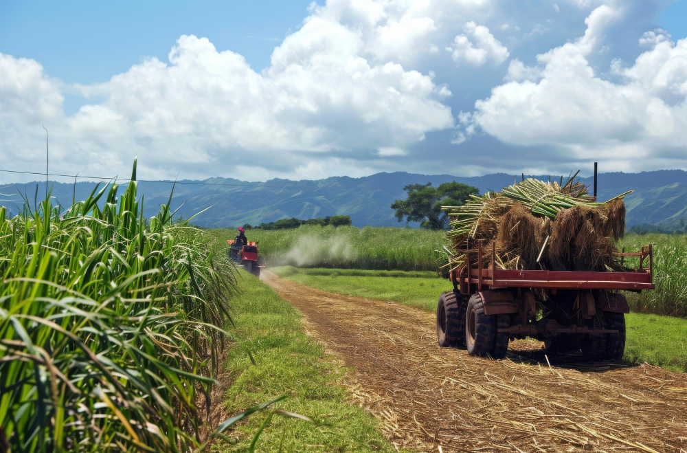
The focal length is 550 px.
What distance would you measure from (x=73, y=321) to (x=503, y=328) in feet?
23.6

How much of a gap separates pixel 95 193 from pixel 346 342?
20.0 feet

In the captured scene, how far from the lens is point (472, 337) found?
378 inches

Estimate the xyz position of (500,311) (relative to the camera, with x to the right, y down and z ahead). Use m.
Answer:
(2.47, 1.34, 8.72)

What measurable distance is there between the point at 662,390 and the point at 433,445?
152 inches

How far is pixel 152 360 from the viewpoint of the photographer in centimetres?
243

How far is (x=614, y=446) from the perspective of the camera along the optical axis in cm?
507

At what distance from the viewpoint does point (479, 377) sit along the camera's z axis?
764 cm

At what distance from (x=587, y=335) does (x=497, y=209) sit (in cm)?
260

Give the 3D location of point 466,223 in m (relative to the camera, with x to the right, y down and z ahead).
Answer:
(2.37, -0.05, 10.67)

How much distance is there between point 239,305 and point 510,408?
8.29 metres

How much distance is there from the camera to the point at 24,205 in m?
5.68

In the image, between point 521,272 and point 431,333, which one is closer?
point 521,272

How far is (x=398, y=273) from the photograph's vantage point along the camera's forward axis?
30359mm

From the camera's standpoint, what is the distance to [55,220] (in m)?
4.99

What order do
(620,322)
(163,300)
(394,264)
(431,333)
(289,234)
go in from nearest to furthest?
(163,300)
(620,322)
(431,333)
(394,264)
(289,234)

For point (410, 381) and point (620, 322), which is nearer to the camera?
point (410, 381)

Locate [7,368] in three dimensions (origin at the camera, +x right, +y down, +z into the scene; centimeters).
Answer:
(-135, 57, 223)

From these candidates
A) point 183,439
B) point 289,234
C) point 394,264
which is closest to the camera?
point 183,439

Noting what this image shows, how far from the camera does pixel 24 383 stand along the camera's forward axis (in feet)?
7.23

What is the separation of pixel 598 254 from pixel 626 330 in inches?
180

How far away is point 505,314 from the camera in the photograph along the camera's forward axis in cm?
896

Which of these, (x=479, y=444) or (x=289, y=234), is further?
(x=289, y=234)
